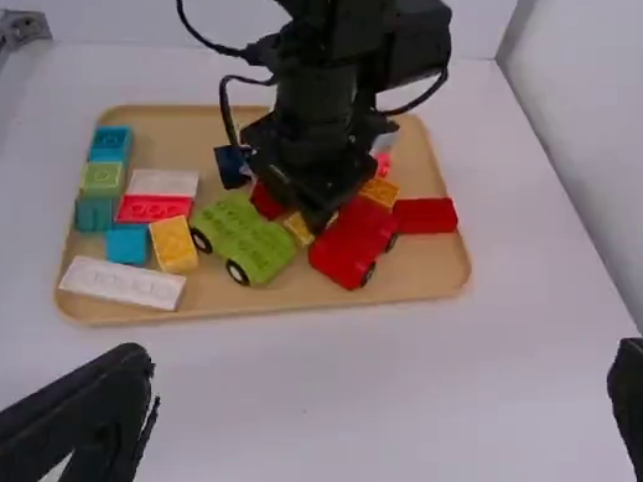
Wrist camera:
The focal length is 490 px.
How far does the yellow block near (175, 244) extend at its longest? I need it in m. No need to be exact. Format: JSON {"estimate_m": 0.05}
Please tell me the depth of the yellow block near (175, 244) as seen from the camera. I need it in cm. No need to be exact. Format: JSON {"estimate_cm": 44}
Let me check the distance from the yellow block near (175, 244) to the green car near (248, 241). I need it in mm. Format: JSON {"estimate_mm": 64}
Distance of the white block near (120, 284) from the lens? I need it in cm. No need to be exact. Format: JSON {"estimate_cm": 41}
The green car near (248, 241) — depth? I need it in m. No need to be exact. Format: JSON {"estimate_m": 0.45}
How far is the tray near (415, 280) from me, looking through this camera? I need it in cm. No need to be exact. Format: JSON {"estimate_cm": 48}
